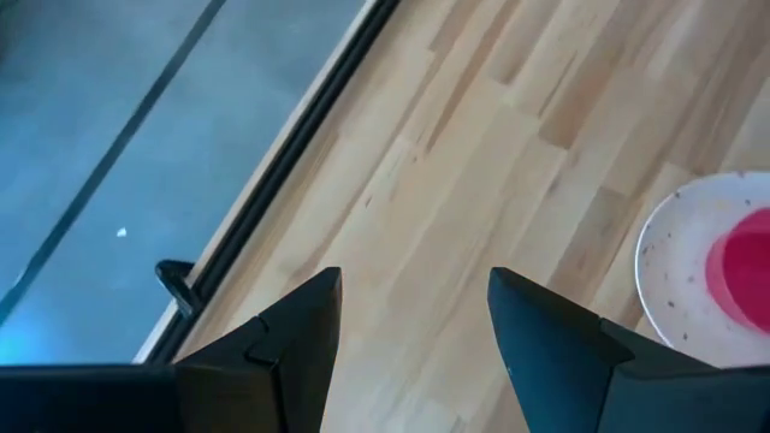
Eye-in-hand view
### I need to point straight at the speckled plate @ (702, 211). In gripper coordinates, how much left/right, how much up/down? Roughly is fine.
right by 302 millimeters, then down by 67 millimeters

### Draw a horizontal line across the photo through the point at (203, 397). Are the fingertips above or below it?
above

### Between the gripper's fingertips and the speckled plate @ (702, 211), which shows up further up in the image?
the speckled plate @ (702, 211)

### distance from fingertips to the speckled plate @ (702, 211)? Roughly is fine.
approximately 411 millimeters

